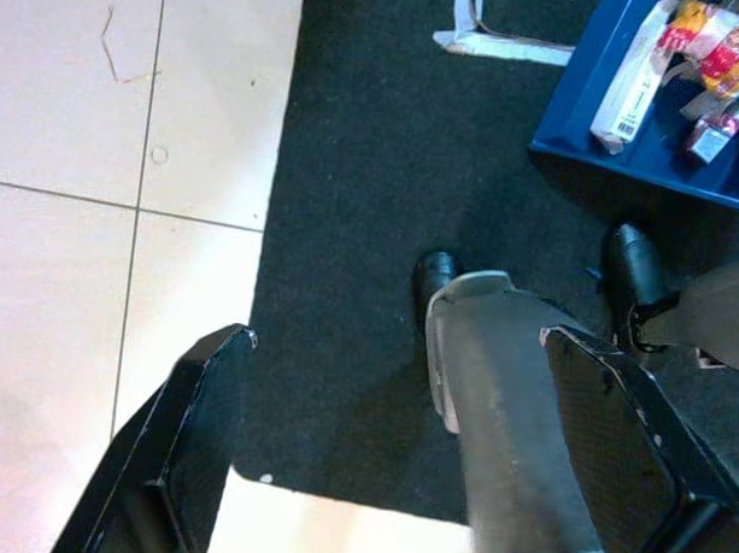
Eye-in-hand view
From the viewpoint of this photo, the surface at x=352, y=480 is 28 inches away.
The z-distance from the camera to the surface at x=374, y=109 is 25 inches.
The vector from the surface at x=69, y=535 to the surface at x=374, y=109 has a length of 24 inches.
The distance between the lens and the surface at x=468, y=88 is 24 inches.
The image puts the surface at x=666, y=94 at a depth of 23 inches.
